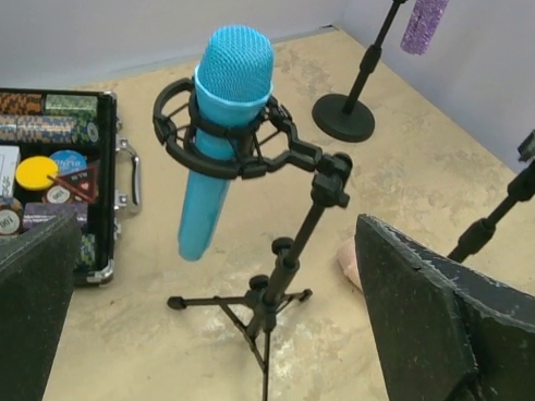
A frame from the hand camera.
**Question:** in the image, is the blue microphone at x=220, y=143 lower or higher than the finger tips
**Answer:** higher

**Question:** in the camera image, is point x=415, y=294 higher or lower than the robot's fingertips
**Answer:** lower

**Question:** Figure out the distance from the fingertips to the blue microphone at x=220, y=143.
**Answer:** 0.158 m

